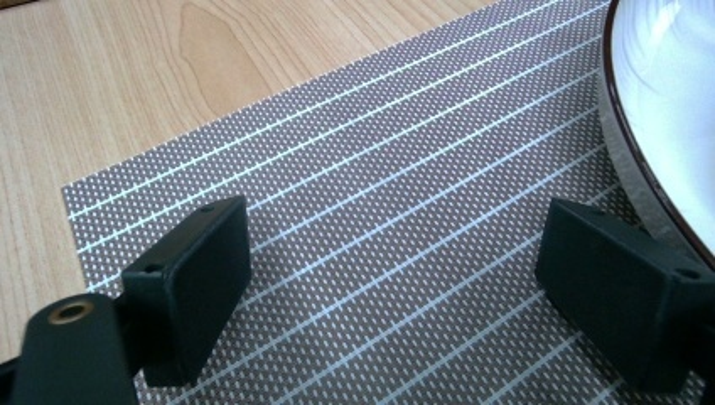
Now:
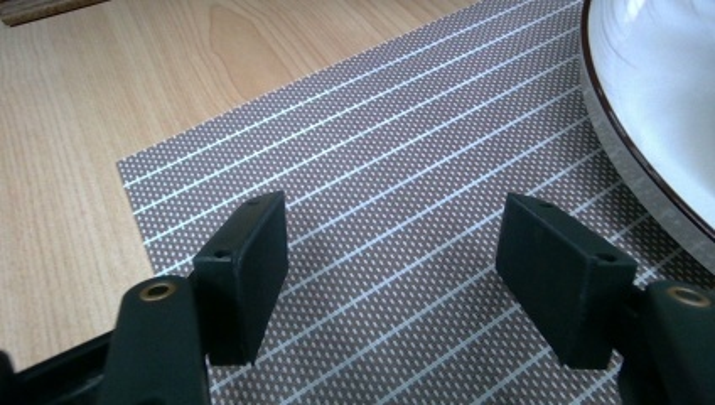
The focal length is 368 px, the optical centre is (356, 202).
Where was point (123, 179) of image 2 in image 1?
[69, 210]
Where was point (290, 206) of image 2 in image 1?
[261, 247]
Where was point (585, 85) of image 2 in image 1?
[607, 118]
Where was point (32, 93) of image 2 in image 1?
out of view
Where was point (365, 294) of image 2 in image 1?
[344, 358]
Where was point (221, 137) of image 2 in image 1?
[186, 160]
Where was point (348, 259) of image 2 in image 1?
[325, 314]
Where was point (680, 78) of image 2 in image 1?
[708, 105]
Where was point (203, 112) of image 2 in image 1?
[166, 129]
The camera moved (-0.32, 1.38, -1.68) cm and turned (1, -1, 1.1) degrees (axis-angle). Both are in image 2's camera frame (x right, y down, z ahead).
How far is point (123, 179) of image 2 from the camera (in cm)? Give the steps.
Match in image 1: (69, 210)
Lens distortion: small
Without the rotation = (69, 210) rotated by (-1, 1, -1.1) degrees = (79, 222)
Shift in x = 79 - 123 = -44 px
Pixels from centre = 79 - 356 = -277 px
Depth = (focal length * move right - pixels from centre * move ahead) / shift = (368 * (-0.32) - (-277) * (-1.68)) / (-44) = (-117.76 - 465.36) / (-44) = -583.12 / (-44) = 13.3 cm
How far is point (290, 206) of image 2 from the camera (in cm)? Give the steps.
Match in image 1: (261, 247)
Lens distortion: small
Without the rotation = (261, 247) rotated by (-1, 1, -1.1) degrees = (269, 255)
Shift in y = 255 - 206 = 49 px
Pixels from centre = 255 - 202 = 53 px
Depth = (focal length * move down - pixels from centre * move ahead) / shift = (368 * 1.38 - 53 * (-1.68)) / 49 = (507.84 - (-89.04)) / 49 = 596.88 / 49 = 12.2 cm
